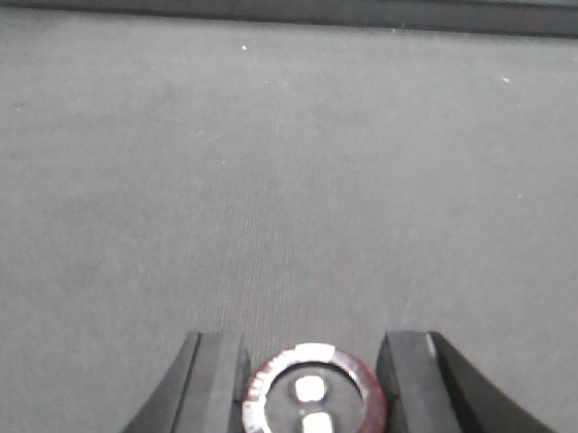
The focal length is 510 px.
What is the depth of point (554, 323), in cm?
30.0
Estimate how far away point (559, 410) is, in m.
0.255
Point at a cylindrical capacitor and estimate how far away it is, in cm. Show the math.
Pixel: (314, 407)
Opposite edges: (243, 419), (385, 419)
Size in pixels = 385 − 243 = 142 px
True size ≈ 2.7 cm
Distance from the camera = focal length × true size / size in pixels = 510 × 2.7 / 142 = 9.7 cm
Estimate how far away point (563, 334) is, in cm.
29.4
